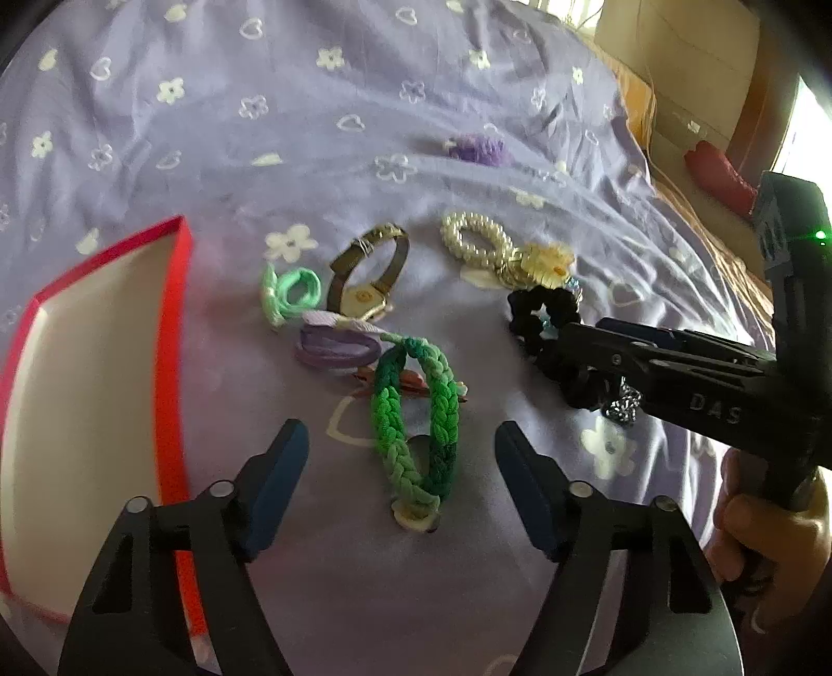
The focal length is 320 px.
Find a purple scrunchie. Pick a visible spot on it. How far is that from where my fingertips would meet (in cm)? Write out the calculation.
Where the fingertips would meet: pixel (400, 426), depth: about 13.1 cm
Purple scrunchie: pixel (322, 346), depth: about 16.4 cm
Ahead = object depth - fingertip depth = 16.4 - 13.1 = 3.3 cm
Right of the fingertips: about -4.1 cm
Down from the fingertips: about -3.3 cm
Distance = sqrt(ahead^2 + right^2 + down^2) = sqrt(3.3^2 + (-4.1)^2 + (-3.3)^2) = 6.2 cm
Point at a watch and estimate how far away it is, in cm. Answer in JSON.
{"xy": [362, 301], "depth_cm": 20.0}
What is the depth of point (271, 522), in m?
0.075
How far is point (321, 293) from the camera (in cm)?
20.2
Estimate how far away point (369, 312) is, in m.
0.196
